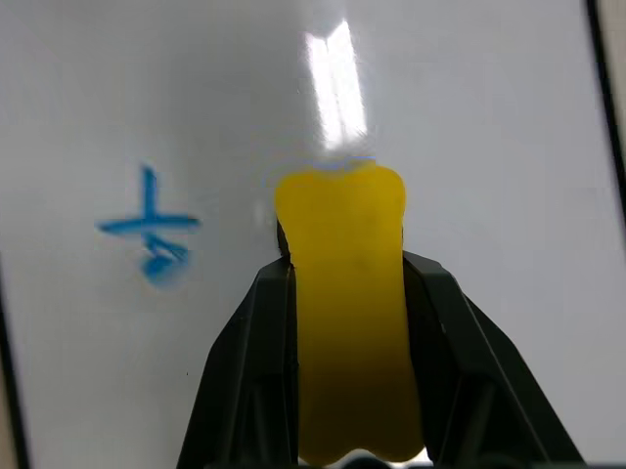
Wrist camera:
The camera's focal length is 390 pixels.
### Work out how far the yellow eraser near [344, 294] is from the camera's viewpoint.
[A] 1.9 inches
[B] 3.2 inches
[B] 3.2 inches

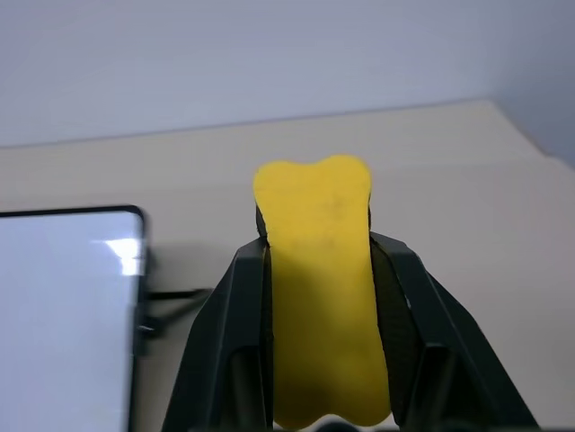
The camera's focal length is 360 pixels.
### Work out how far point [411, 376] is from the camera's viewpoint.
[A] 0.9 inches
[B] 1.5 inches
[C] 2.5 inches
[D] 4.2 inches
[C] 2.5 inches

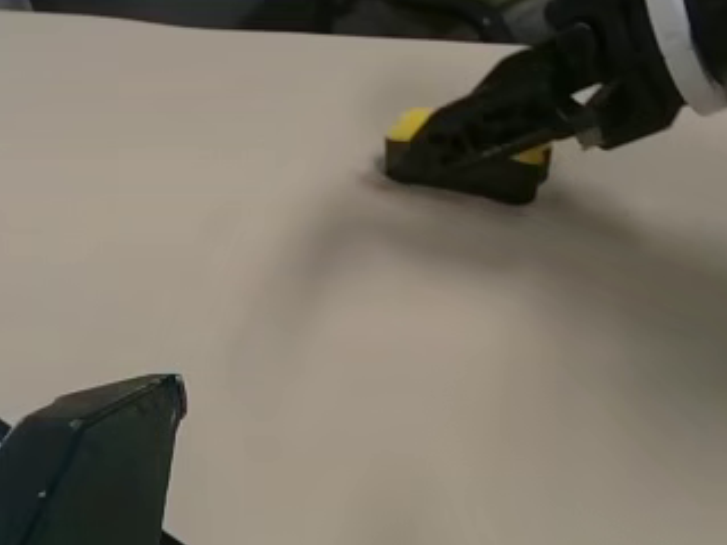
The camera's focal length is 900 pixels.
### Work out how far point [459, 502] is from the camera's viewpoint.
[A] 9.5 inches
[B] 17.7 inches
[A] 9.5 inches

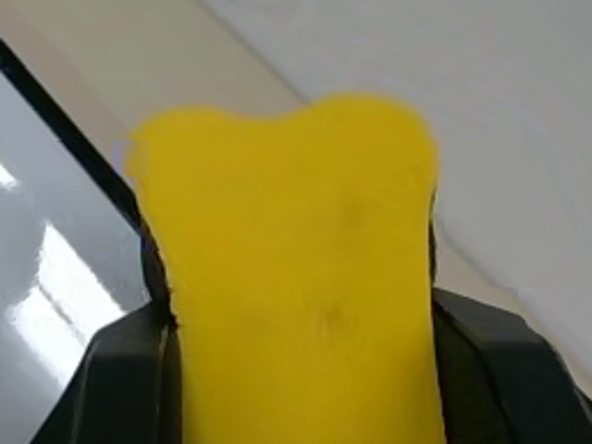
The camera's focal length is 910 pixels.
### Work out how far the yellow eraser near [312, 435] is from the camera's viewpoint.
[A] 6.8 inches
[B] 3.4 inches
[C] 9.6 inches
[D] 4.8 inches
[B] 3.4 inches

